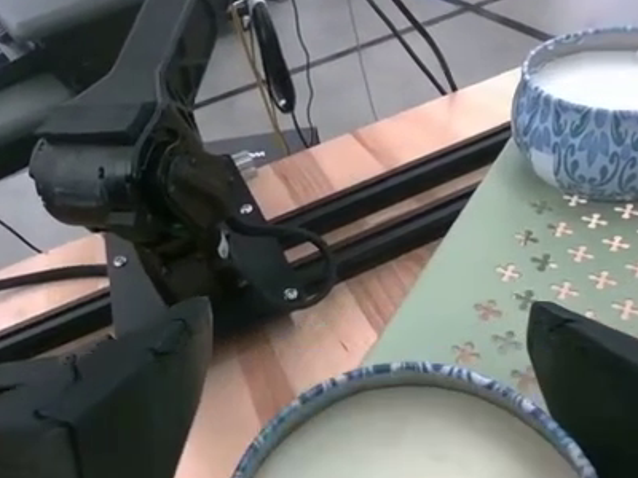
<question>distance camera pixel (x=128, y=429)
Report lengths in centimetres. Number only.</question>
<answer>7.1</answer>
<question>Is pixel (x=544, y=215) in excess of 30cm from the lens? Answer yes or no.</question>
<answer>no</answer>
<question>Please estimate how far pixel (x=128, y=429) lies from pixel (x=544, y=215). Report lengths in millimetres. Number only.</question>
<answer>140</answer>
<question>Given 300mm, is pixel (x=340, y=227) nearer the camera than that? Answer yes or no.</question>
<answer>no</answer>
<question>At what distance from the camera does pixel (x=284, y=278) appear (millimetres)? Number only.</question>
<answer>357</answer>
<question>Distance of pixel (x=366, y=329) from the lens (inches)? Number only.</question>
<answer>13.4</answer>
